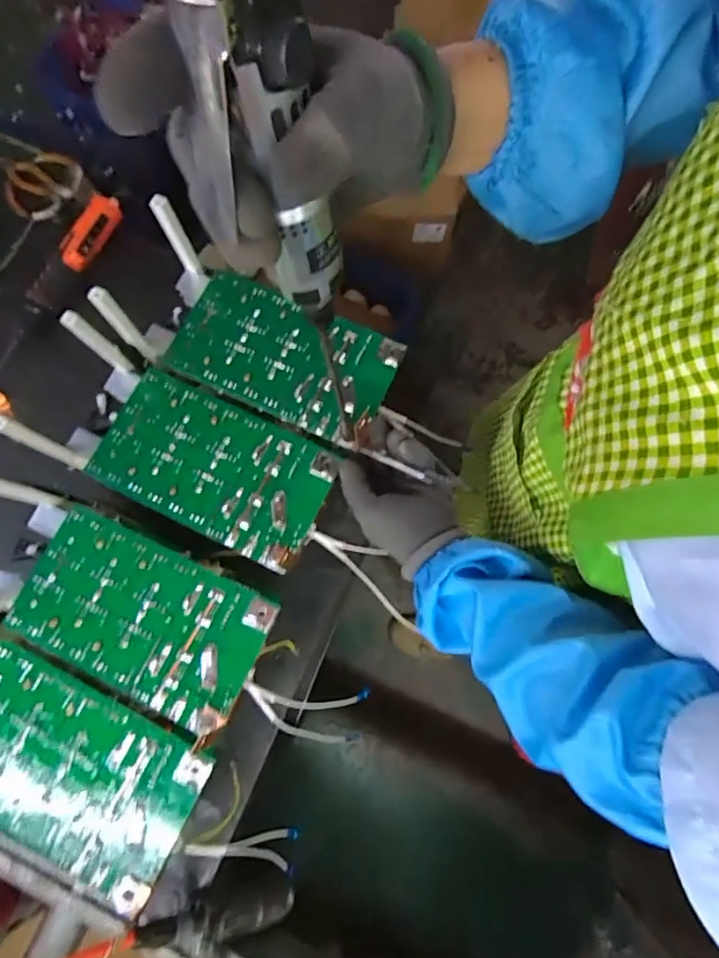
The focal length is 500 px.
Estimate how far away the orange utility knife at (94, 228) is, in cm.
67.5
